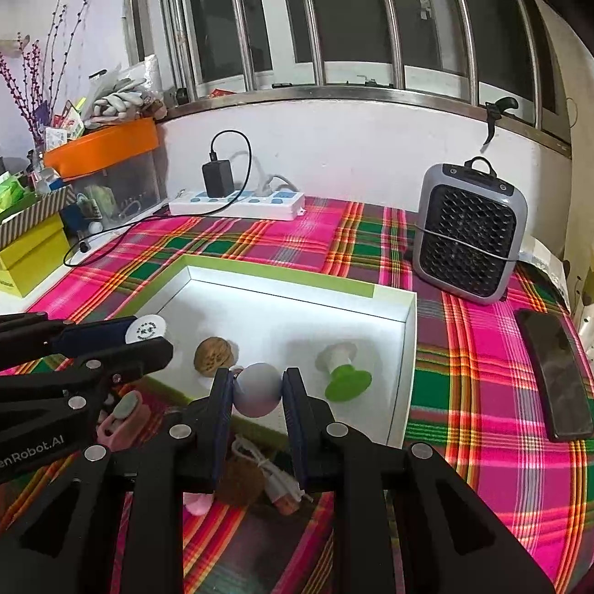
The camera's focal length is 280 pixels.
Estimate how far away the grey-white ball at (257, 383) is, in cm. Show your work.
True span ≈ 2.3 cm
Endpoints: (256, 418), (258, 363)
Span in the image = √((258 - 256)² + (418 - 363)²) = 55 px
Distance from the camera = focal length × true span / span in the image = 280 × 2.3 / 55 = 11.7 cm
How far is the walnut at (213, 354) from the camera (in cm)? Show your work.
True span ≈ 3.0 cm
Endpoints: (194, 366), (230, 346)
Span in the image = √((230 - 194)² + (366 - 346)²) = 41 px
Distance from the camera = focal length × true span / span in the image = 280 × 3.0 / 41 = 20.5 cm
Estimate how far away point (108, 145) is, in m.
0.41
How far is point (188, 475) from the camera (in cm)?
6.4
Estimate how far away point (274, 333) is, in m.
0.24
